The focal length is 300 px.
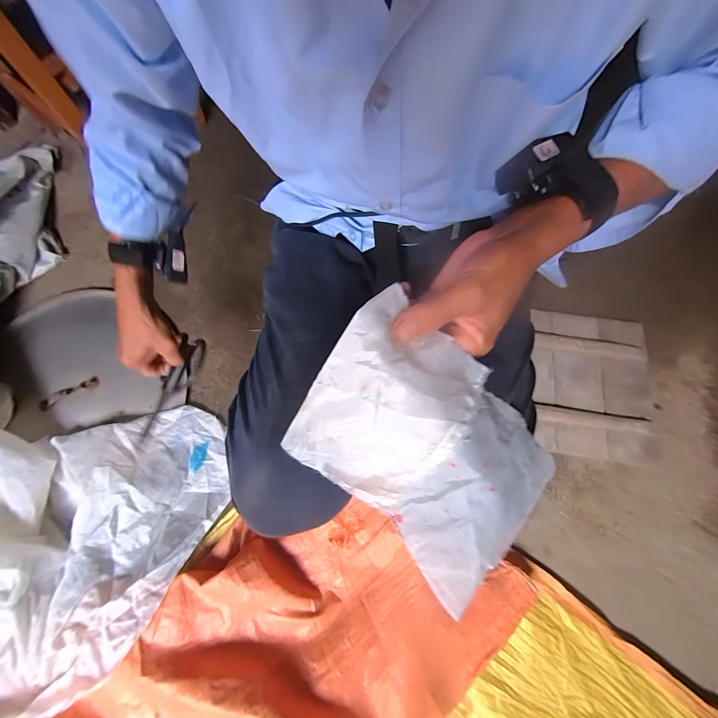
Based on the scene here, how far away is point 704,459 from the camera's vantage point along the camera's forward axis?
0.644 m

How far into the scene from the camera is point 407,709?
45.9 centimetres

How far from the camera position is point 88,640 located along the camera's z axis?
464mm

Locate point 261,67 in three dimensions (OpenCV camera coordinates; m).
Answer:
(-0.065, -0.195, 0.202)

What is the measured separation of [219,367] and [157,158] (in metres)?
0.426

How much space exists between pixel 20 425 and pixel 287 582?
627mm

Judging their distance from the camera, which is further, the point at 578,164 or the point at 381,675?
the point at 381,675

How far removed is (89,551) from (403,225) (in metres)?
0.712

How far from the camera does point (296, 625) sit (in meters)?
0.526

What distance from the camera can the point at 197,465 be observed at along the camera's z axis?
62.0 centimetres

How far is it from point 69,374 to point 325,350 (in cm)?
69.3

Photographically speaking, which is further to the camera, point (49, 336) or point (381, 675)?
point (49, 336)

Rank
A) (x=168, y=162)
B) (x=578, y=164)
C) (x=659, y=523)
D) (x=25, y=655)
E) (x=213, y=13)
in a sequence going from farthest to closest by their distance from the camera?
1. (x=659, y=523)
2. (x=25, y=655)
3. (x=168, y=162)
4. (x=578, y=164)
5. (x=213, y=13)

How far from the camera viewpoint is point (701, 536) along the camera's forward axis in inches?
24.40

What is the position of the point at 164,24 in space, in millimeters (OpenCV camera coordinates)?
(-142, -244, 219)

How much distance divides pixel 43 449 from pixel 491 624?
0.851m

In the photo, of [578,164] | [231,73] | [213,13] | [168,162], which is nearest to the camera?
[213,13]

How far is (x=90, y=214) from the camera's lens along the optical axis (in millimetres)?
835

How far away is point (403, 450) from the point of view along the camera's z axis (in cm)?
19.8

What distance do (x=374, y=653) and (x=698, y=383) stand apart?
0.899 metres

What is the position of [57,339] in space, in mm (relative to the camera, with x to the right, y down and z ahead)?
(-677, -44, 676)

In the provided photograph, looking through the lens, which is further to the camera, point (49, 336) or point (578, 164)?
point (49, 336)

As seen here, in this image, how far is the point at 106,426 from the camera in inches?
23.06
